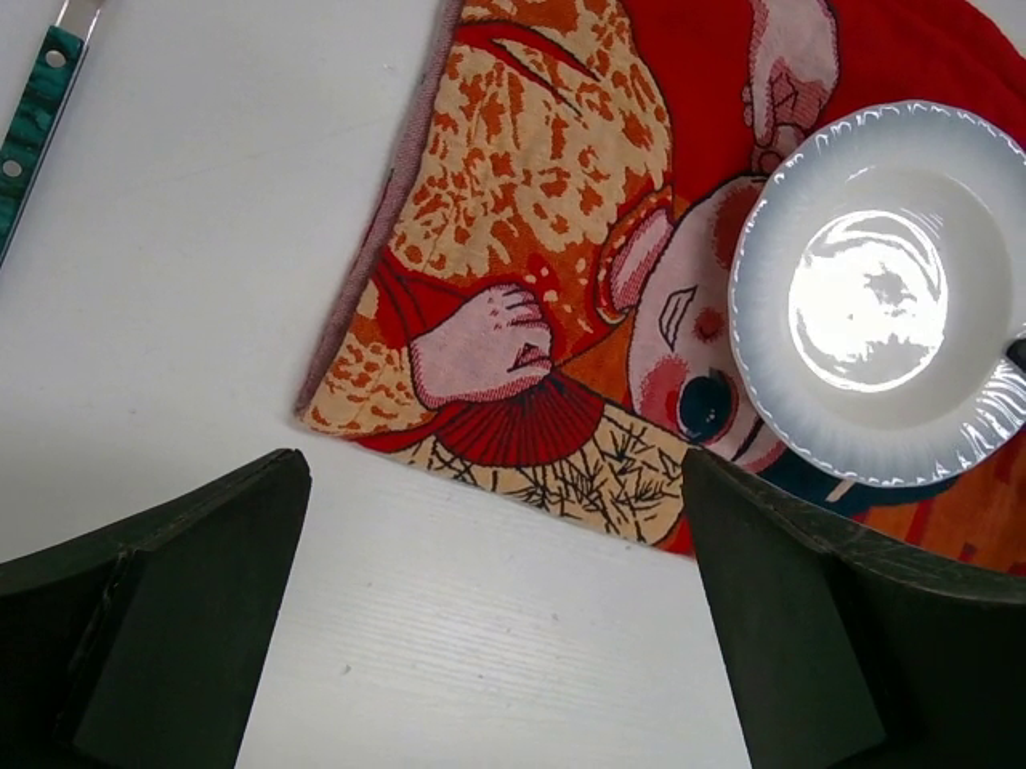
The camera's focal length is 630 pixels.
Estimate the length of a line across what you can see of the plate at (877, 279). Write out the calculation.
True span ~ 20.7 cm
Opposite edges: (877, 106), (877, 486)
Apparent span = 486 - 106 = 380 px
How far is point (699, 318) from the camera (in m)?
0.349
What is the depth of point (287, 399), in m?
0.291
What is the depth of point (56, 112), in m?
0.247
